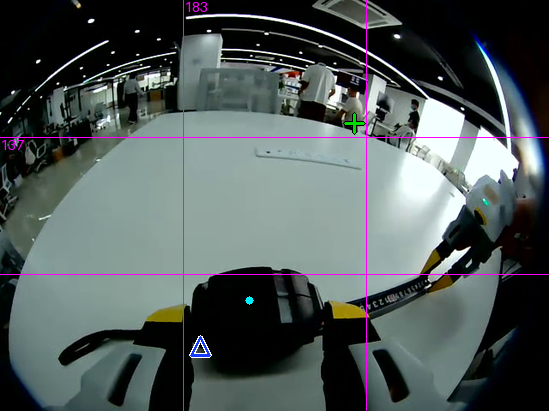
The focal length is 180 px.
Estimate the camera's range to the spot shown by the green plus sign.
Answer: 298.3 centimeters
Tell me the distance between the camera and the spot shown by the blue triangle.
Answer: 8.5 centimeters
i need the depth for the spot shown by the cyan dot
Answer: 7.6 centimeters
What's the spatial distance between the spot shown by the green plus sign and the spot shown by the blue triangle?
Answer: 394.5 centimeters
